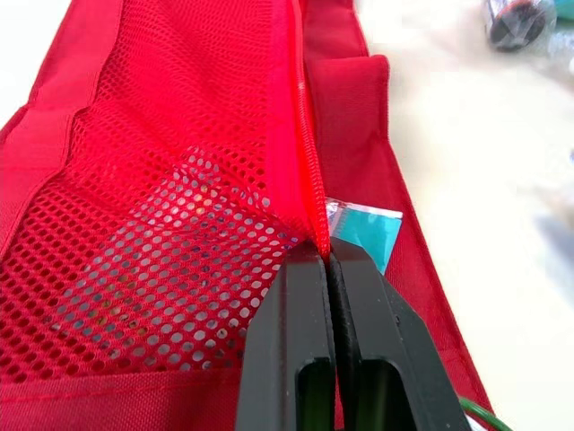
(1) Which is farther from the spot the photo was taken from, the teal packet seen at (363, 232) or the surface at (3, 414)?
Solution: The teal packet seen at (363, 232)
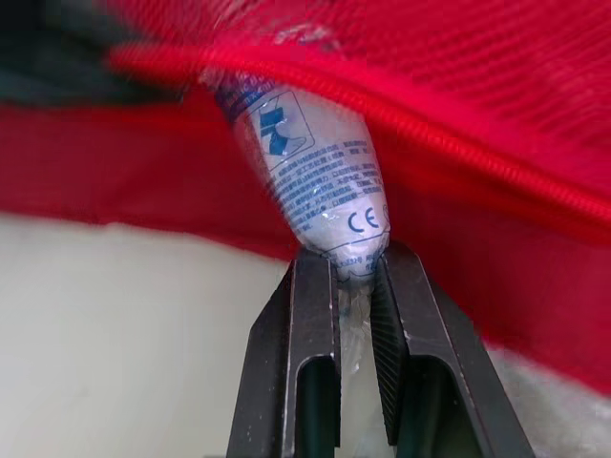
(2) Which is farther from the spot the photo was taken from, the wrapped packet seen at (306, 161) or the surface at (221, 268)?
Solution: The surface at (221, 268)
